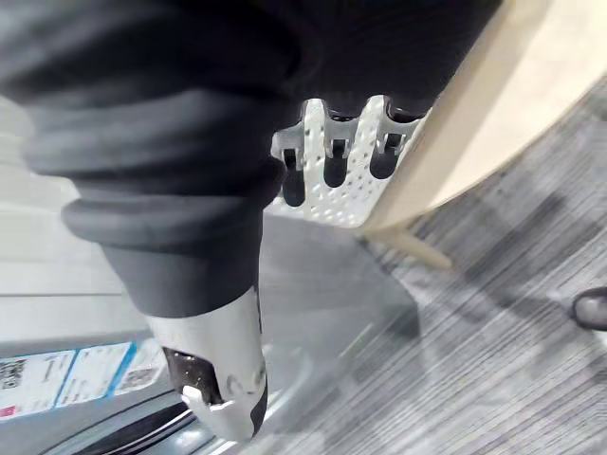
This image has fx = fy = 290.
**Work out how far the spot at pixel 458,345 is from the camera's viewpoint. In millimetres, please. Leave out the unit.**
557

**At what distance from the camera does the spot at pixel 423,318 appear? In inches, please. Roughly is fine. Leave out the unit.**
24

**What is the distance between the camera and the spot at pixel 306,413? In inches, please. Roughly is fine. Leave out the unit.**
30

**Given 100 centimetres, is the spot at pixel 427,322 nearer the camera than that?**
yep

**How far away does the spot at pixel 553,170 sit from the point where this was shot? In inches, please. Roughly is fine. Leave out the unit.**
20

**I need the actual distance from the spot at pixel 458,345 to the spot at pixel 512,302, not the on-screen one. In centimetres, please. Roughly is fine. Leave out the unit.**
12

